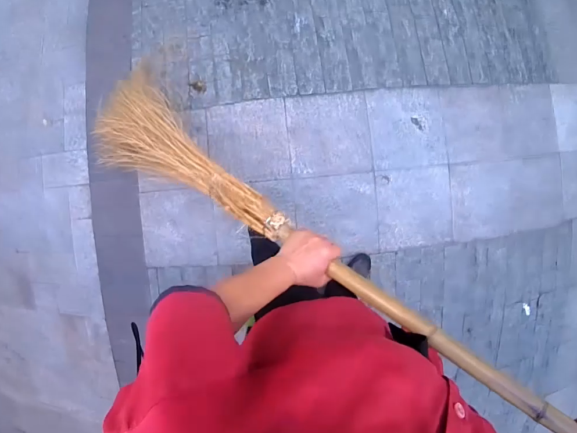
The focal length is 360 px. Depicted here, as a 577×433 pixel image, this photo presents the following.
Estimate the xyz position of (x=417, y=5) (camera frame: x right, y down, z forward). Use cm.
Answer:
(58.0, -84.8, 124.3)

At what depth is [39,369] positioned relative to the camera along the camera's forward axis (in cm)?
152.5

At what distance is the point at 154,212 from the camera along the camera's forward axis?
1.352 m

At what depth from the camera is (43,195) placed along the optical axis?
4.497 feet

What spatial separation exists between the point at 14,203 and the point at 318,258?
1608mm

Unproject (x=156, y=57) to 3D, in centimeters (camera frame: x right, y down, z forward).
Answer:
(-52.8, -65.0, 129.0)

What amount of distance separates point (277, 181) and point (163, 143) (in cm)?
54.9

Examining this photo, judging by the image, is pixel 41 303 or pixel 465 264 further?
pixel 41 303

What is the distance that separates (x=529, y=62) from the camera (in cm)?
122.2

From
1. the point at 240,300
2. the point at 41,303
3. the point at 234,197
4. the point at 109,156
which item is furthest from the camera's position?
the point at 41,303

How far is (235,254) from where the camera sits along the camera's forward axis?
1.329 meters

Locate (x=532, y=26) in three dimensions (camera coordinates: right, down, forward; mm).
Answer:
(1200, -811, 1215)

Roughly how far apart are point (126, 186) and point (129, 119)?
511 mm

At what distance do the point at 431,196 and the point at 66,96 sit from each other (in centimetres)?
162.7

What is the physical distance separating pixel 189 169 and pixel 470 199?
42.82 inches

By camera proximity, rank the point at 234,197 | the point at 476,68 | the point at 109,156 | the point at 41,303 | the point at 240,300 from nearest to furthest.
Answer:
the point at 240,300
the point at 234,197
the point at 109,156
the point at 476,68
the point at 41,303

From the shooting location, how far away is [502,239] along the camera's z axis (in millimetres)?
1303

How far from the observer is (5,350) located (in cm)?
151.6

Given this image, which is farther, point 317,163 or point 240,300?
point 317,163

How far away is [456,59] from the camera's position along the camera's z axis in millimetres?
1236

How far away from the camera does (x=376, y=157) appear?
1.292 metres

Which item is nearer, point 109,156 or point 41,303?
point 109,156

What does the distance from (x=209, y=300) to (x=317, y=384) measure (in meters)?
0.157
